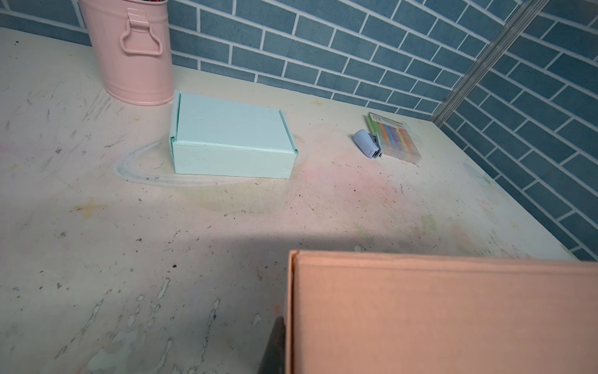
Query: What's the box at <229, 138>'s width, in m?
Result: approx. 0.152 m
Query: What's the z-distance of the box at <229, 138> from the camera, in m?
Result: approx. 0.257 m
